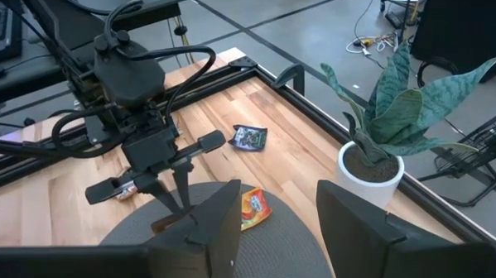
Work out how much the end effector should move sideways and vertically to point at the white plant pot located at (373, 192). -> 15.7 cm to the right, 14.2 cm down
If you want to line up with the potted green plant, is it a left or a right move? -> Right
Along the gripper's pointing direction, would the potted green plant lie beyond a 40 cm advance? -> No
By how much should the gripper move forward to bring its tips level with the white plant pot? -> 24.1 cm
